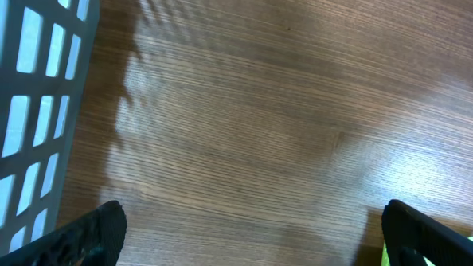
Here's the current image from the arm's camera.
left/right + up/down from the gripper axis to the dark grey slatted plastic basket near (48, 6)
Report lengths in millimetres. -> 109 millimetres left, 68 millimetres up.
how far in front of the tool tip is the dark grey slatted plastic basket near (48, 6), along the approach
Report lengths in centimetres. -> 7.8 centimetres.
